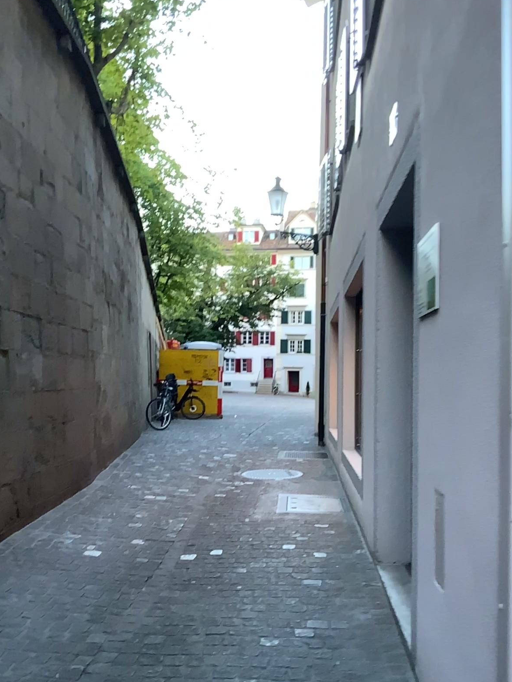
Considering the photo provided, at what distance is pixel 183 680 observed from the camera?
8.91 feet

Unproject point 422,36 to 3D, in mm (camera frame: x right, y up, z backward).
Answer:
(628, 1152, -2659)

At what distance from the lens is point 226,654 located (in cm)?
295

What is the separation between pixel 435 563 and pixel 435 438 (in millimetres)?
412

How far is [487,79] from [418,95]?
999mm

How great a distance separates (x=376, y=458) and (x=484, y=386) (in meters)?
2.86

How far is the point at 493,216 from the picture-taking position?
1.65 meters

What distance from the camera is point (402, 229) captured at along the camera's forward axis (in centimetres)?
375

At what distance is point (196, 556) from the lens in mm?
4390

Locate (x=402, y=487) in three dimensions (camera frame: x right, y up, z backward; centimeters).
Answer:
(87, -87, -412)

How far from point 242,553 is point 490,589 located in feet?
9.89

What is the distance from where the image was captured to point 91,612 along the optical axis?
342 centimetres

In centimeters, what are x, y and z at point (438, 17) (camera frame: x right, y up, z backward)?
(60, 106, -231)

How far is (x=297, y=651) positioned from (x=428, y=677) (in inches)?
29.3

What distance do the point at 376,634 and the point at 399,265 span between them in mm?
2025

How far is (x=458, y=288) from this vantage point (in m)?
2.06

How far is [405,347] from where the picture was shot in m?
4.00

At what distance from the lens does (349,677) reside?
8.96ft
